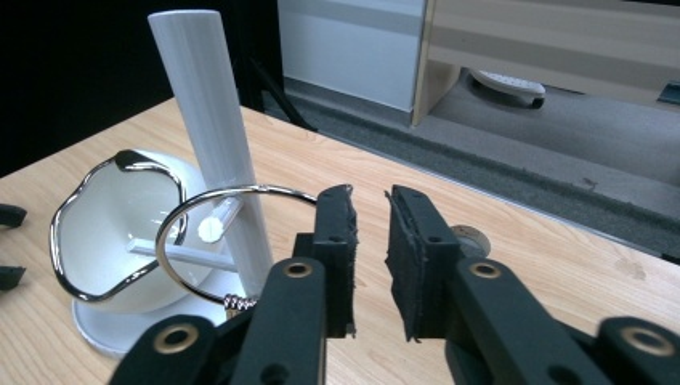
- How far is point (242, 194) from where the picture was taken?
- 13.9 cm
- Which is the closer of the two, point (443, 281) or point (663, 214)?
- point (443, 281)
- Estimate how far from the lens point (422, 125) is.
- 164.5 cm
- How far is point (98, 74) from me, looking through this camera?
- 109.9 cm
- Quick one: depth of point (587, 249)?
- 35.8 cm
